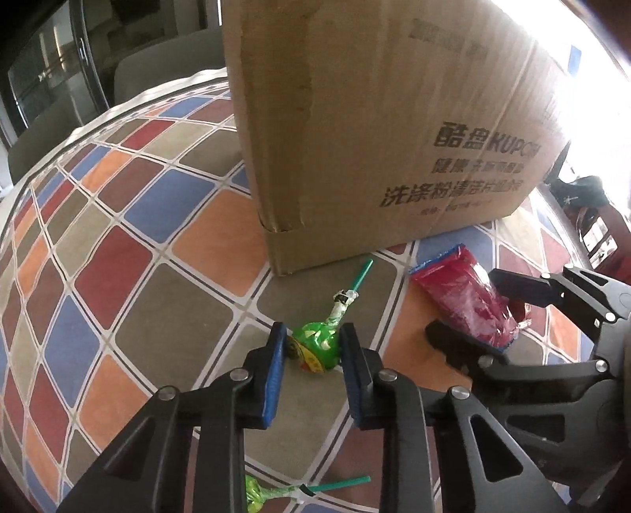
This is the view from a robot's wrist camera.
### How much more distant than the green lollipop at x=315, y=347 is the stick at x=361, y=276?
roughly 3.9 centimeters

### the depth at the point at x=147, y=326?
roughly 12.3 centimeters

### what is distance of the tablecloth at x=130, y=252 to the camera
roughly 14.6 centimeters

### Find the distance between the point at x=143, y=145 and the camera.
roughly 21.6 centimeters

